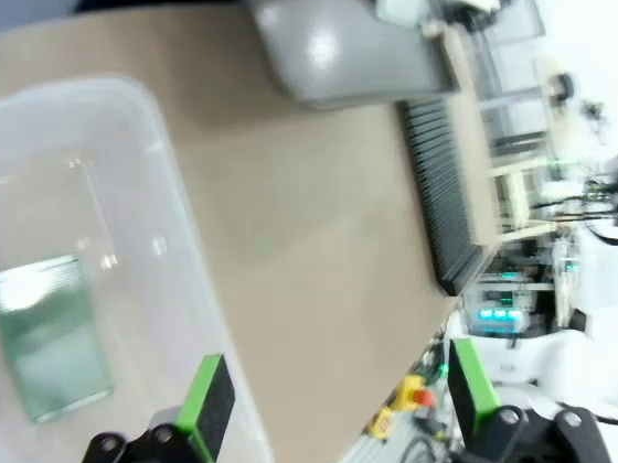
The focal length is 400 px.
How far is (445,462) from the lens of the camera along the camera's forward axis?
104.0 cm

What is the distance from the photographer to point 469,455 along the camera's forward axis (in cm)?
8.1

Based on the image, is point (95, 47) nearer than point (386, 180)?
Yes

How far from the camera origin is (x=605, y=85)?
2.996m

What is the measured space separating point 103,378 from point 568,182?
2719 millimetres

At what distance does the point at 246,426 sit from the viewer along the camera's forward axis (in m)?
0.285

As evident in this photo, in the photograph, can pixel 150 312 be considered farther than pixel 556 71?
No

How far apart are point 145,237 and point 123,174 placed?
0.192 ft

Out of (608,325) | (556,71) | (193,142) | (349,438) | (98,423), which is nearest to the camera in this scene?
(98,423)

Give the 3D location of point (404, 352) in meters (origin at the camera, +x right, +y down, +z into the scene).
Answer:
(0.159, 0.202, 0.637)

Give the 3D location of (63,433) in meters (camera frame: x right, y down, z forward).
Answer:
(-0.205, 0.164, 0.256)

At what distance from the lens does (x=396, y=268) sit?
624mm

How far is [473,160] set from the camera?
89.0 cm

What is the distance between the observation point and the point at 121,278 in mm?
314

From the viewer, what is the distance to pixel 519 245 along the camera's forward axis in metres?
2.604

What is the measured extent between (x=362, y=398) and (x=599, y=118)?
10.069 feet

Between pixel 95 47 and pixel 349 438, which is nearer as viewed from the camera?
pixel 95 47

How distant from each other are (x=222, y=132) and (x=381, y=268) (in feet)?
1.050

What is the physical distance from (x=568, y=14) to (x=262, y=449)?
435.0 centimetres

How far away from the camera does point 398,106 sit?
651 millimetres

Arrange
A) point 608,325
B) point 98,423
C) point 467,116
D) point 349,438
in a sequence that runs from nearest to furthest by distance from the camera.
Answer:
point 98,423 → point 349,438 → point 467,116 → point 608,325

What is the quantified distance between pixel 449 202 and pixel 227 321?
0.513m

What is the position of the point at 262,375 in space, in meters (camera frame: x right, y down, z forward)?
(-0.052, 0.157, 0.418)
